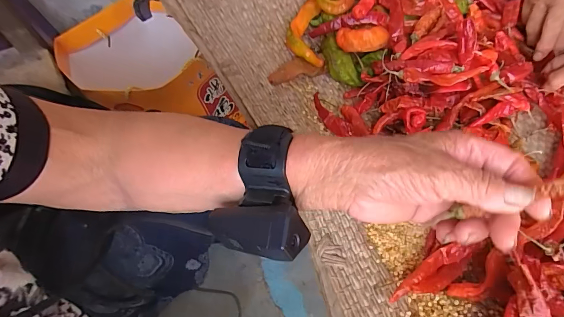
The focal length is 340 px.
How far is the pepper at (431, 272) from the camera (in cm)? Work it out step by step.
Endpoints: (390, 301), (485, 244)
Real span ≈ 10.1 cm
Span in the image = √((485 - 390)² + (301 - 244)²) = 111 px
Depth = focal length × real span / span in the image = 340 × 10.1 / 111 = 30.9 cm
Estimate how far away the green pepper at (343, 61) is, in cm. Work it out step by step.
Endpoints: (321, 41), (360, 86)
Real span ≈ 7.1 cm
Span in the image = √((360 - 321)² + (86 - 41)²) = 60 px
Depth = focal length × real span / span in the image = 340 × 7.1 / 60 = 40.2 cm
